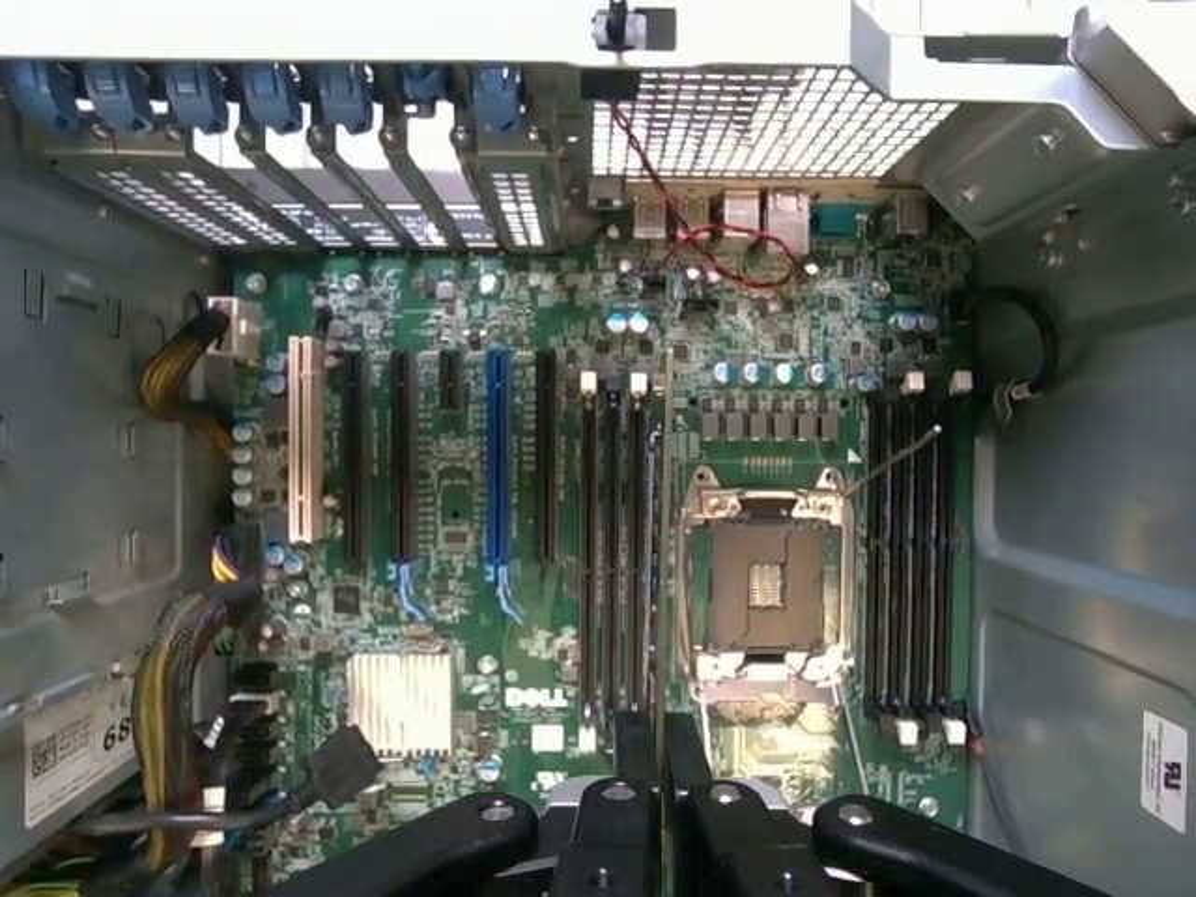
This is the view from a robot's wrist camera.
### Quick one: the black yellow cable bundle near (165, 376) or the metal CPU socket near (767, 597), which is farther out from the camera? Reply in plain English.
Looking at the metal CPU socket near (767, 597) and the black yellow cable bundle near (165, 376), the one further back is the metal CPU socket.

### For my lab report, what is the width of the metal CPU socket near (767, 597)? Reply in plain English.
The breadth of the metal CPU socket near (767, 597) is about 49 mm.

